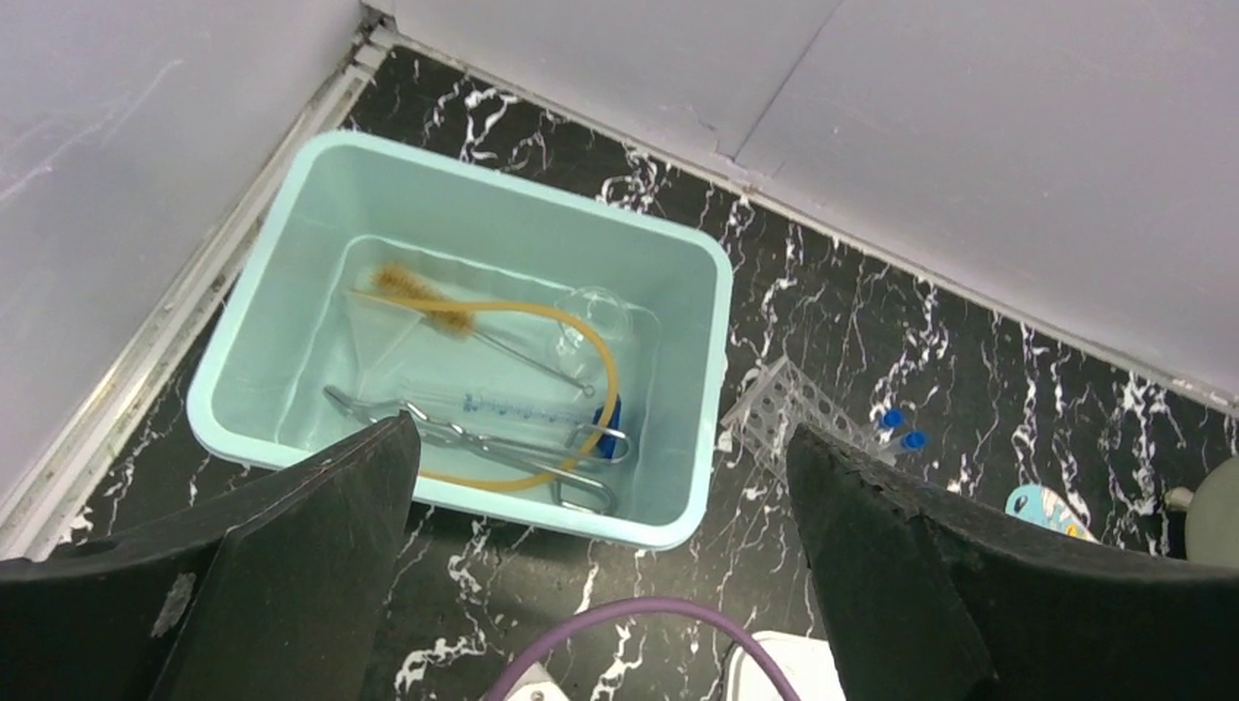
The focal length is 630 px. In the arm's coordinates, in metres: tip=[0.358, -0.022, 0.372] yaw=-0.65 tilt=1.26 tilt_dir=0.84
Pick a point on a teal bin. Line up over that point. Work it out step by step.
Teal bin: at (380, 203)
Going straight down, the gripper lands at: (488, 549)
Offset right in the image ~ -0.101 m
Offset up in the image ~ 0.230 m
Image right, in the arm's axes = (cos(yaw), sin(yaw)) = (cos(-0.65), sin(-0.65)) = (0.796, -0.605)
Image up, in the arm's axes = (-sin(yaw), cos(yaw)) = (0.605, 0.796)
Move = offset right * image right + offset up * image up = -0.101 * (0.796, -0.605) + 0.230 * (0.605, 0.796) = (0.059, 0.244) m
New position = tip + move = (0.358, -0.022) + (0.059, 0.244) = (0.417, 0.222) m
Distance to move = sqrt(0.059**2 + 0.244**2) = 0.251 m
Lined up before moving (within 0.02 m)? 0.251 >= 0.02, so no
